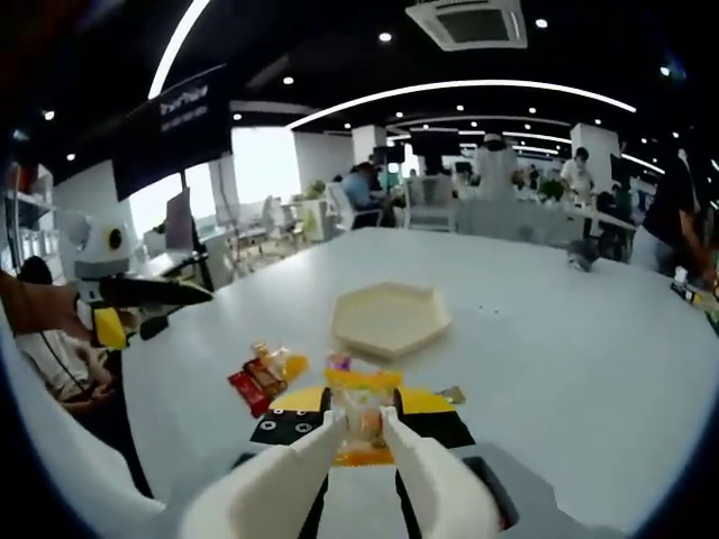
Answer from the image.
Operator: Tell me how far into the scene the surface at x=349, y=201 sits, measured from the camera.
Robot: 2.41 m
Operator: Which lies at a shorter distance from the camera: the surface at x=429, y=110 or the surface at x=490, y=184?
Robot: the surface at x=490, y=184
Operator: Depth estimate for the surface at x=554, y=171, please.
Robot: 4.16 m
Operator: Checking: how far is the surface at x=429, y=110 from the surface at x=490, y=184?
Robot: 4.19 m
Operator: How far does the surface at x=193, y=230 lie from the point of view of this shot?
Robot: 0.78 m
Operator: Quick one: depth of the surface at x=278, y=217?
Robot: 4.06 m
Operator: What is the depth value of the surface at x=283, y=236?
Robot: 4.43 m
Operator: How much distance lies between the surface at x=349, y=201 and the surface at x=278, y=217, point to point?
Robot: 2.20 m
